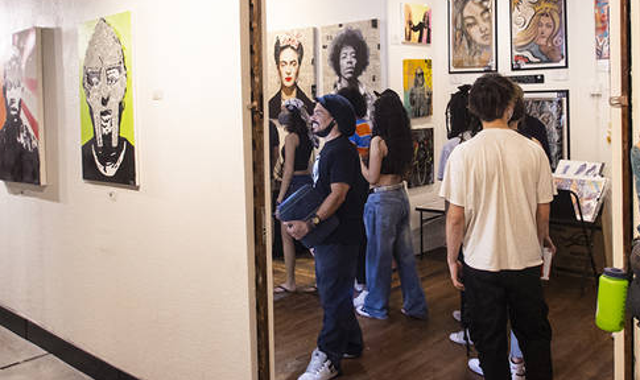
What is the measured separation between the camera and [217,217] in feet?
10.5

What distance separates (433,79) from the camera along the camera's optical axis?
720cm

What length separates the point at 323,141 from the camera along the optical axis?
4.18m

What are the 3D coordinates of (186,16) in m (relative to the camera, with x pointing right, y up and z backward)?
(-0.63, 0.83, -3.27)

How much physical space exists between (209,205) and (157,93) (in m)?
0.67

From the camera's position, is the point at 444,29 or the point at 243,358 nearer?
the point at 243,358

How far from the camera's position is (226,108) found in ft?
10.1

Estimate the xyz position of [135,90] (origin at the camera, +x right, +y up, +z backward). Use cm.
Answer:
(-97, 53, -363)

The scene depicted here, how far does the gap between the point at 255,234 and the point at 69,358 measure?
2098 millimetres

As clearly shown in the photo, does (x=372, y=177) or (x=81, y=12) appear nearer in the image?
(x=81, y=12)

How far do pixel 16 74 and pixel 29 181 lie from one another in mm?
714

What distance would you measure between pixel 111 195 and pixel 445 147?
371 cm

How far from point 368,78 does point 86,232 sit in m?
3.76

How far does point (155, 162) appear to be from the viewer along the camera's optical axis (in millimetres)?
3555

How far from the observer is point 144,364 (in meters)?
3.80

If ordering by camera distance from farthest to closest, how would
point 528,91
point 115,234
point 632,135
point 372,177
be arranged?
point 528,91
point 372,177
point 115,234
point 632,135

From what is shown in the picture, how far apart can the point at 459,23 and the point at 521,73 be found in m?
0.85

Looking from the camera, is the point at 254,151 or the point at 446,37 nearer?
the point at 254,151

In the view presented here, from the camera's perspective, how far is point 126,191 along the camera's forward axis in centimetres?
380

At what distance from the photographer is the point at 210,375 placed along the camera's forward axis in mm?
3362

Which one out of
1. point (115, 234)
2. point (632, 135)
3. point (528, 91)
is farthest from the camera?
point (528, 91)

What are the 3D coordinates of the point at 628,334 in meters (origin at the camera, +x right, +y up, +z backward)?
(1.39, -0.65, -3.13)

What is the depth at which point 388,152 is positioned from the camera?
185 inches
